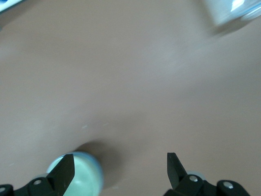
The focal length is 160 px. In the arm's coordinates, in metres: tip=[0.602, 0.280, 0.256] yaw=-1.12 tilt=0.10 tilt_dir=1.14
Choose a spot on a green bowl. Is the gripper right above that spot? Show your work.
Green bowl: at (79, 181)
Spot straight below the gripper: (132, 117)
Gap right in the image ≈ -0.122 m
Gap up in the image ≈ -0.137 m
Image right, in the arm's axes = (cos(yaw), sin(yaw)) = (cos(-1.12), sin(-1.12)) = (0.436, -0.900)
Image up, in the arm's axes = (-sin(yaw), cos(yaw)) = (0.900, 0.436)
Move = gap right × image right + gap up × image up = -0.122 × (0.436, -0.900) + (-0.137) × (0.900, 0.436) = (-0.176, 0.050) m
Target = tip + move = (0.602, 0.280) + (-0.176, 0.050) = (0.426, 0.330) m
Length of the move = √((-0.176)² + 0.050²) = 0.183 m
Lined up (within 0.02 m)? 0.183 ≥ 0.02, so no
